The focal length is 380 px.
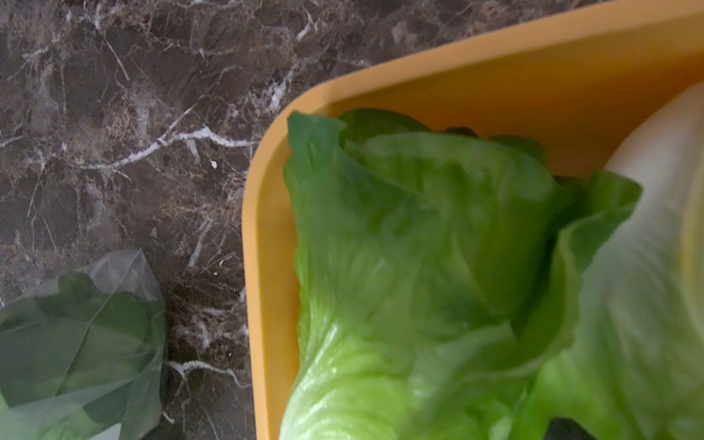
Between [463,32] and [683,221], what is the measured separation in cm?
12.8

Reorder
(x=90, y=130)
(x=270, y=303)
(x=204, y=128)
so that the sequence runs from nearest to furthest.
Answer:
(x=270, y=303) → (x=204, y=128) → (x=90, y=130)

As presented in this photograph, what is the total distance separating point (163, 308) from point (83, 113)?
0.588 feet

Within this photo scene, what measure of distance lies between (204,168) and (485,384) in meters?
0.246

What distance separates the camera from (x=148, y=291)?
11.99 inches

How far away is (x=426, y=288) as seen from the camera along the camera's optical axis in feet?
0.271

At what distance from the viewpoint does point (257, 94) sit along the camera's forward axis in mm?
247

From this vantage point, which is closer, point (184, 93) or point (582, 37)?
point (582, 37)

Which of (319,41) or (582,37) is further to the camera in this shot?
(319,41)

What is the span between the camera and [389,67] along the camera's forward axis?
131 millimetres

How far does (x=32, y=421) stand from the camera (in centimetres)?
20.6

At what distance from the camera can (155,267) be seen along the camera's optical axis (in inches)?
12.05

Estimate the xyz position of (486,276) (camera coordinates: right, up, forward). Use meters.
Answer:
(0.029, -0.011, 0.079)

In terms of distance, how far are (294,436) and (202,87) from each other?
0.226 m

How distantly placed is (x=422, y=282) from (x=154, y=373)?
10.55 inches

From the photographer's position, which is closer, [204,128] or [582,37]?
[582,37]

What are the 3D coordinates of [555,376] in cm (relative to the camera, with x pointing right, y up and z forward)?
(6.4, -4.6, 11.5)

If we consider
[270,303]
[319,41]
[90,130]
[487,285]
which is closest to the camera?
[487,285]

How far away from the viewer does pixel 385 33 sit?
203 mm

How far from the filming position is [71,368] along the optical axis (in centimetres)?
22.7

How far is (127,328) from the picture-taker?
0.860 ft

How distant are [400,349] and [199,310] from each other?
235 millimetres

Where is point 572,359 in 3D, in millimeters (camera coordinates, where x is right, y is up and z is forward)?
(67, -40, 112)
